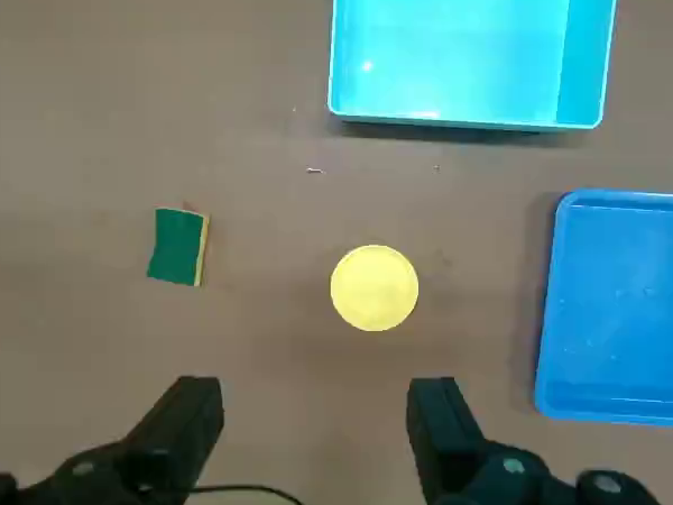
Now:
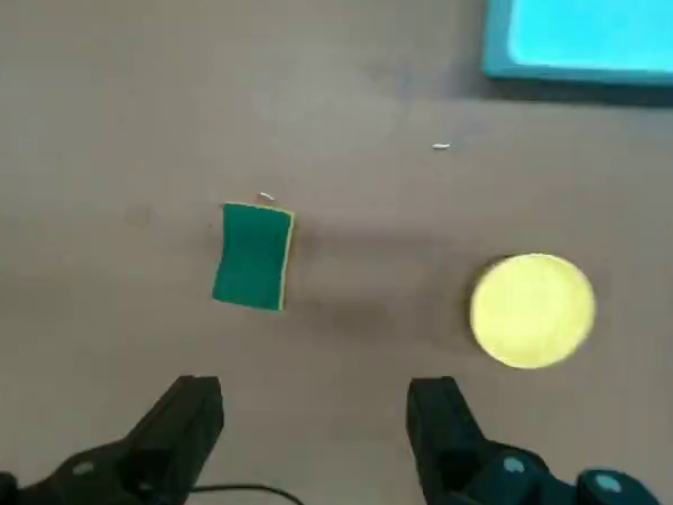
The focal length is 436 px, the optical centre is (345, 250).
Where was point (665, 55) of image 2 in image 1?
[459, 109]
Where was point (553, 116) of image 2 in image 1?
[389, 148]
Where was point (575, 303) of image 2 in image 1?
[406, 282]
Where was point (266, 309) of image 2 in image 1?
[186, 284]
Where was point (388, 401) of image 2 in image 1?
[278, 359]
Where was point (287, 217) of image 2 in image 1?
[201, 218]
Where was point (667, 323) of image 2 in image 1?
[485, 302]
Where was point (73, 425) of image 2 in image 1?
[43, 374]
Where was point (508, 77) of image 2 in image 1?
[352, 121]
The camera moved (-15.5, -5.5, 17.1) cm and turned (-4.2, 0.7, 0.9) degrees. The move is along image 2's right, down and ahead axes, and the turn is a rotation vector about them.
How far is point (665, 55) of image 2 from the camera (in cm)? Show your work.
Match in image 1: (459, 109)
Lens distortion: small
With the camera's turn undone = (459, 109) rotated by (4.2, -0.7, -0.9) degrees = (454, 71)
Parallax in x = 454 - 665 = -211 px
Pixels from centre = 454 - 345 = 109 px
Depth = (focal length * move right - pixels from centre * move ahead) / parallax = (436 * (-15.5) - 109 * 17.1) / (-211) = (-6758 - 1863.9) / (-211) = -8621.9 / (-211) = 40.9 cm
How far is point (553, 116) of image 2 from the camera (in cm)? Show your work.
Match in image 1: (389, 148)
Lens distortion: small
With the camera's turn undone = (389, 148) rotated by (4.2, -0.7, -0.9) degrees = (383, 113)
Parallax in x = 383 - 553 = -170 px
Pixels from centre = 383 - 345 = 38 px
Depth = (focal length * move right - pixels from centre * move ahead) / parallax = (436 * (-15.5) - 38 * 17.1) / (-170) = (-6758 - 649.8) / (-170) = -7407.8 / (-170) = 43.6 cm
